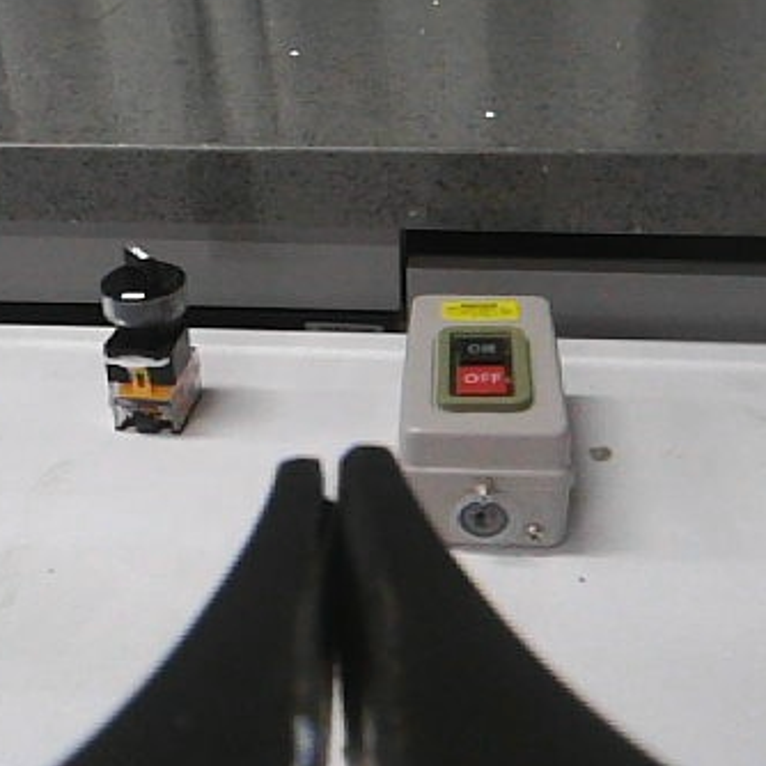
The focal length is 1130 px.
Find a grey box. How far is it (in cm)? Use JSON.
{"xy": [487, 423], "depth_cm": 37.9}
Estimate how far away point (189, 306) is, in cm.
55.9
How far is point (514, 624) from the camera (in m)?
0.364
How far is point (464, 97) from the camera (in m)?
0.566
